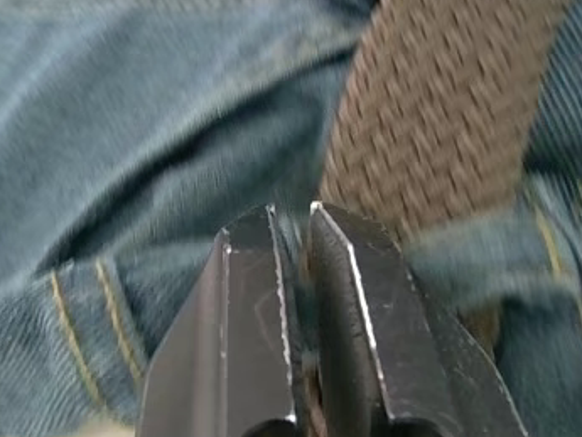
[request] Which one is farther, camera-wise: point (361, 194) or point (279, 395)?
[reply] point (361, 194)
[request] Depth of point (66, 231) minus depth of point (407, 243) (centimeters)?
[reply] 3.0 cm
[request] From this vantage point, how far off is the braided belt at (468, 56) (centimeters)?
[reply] 10.1 cm
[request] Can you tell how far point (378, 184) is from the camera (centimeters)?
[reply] 9.6 cm
